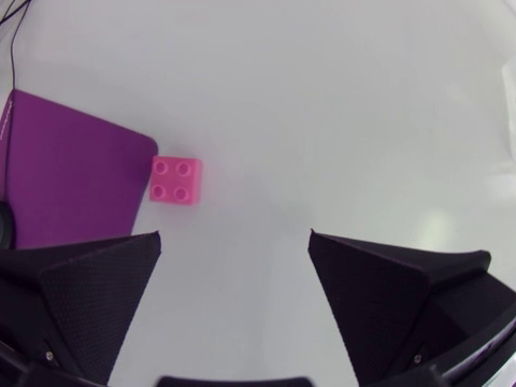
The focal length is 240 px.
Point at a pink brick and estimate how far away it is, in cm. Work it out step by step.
Pixel: (175, 172)
Edge pixels: (173, 202), (177, 158)
Span in the image = sqrt((177 - 173)**2 + (202 - 158)**2) = 44 px
True span ~ 2.9 cm
Distance from the camera = focal length * true span / span in the image = 240 * 2.9 / 44 = 15.8 cm
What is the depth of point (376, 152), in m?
0.17
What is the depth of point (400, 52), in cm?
16.7
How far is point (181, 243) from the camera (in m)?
0.18
